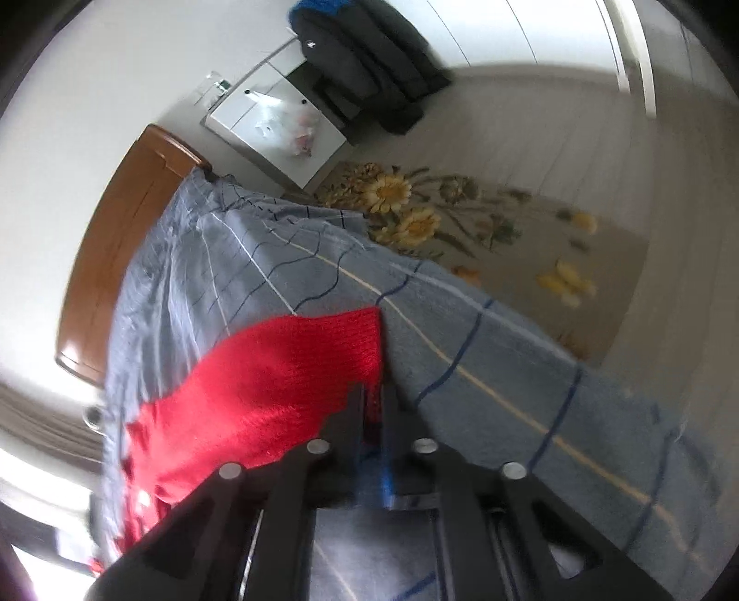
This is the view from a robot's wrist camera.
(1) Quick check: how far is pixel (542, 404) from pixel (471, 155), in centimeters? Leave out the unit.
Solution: 108.0
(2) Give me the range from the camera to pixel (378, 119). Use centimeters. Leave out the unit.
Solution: 126.3
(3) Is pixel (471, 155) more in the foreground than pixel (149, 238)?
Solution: Yes.
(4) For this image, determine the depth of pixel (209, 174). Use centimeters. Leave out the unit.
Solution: 126.6
